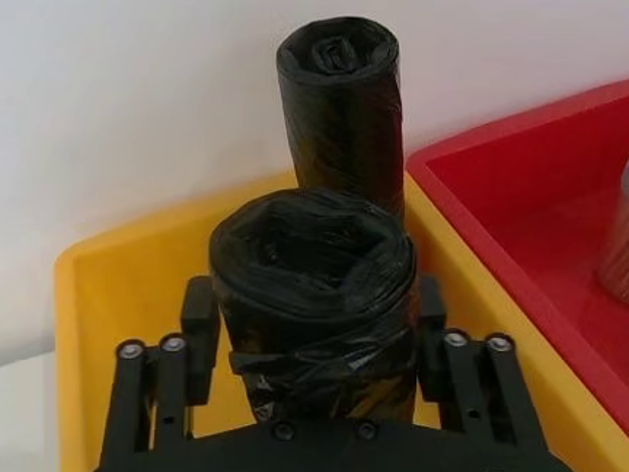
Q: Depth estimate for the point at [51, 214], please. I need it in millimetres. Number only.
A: 274
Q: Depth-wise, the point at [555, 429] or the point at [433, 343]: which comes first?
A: point at [433, 343]
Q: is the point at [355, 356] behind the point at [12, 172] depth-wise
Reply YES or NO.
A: NO
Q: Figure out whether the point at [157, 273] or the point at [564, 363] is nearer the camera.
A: point at [564, 363]
